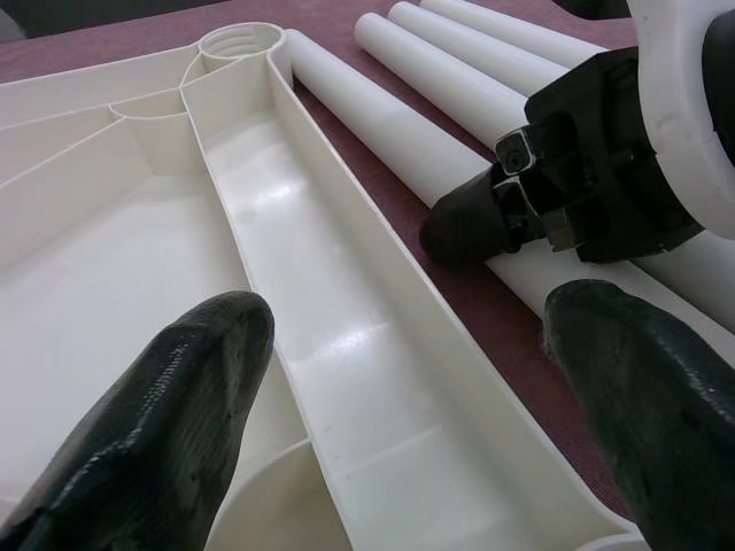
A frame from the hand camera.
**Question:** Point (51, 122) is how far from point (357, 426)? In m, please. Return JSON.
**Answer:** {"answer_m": 0.224}

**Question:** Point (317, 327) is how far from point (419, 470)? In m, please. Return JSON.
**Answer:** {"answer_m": 0.070}

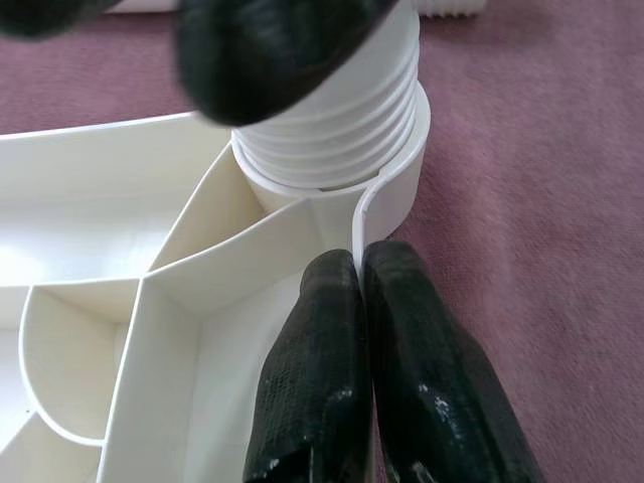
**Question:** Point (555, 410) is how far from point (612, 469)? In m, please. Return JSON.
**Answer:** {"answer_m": 0.017}

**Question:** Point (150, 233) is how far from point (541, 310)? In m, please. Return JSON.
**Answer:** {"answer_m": 0.162}

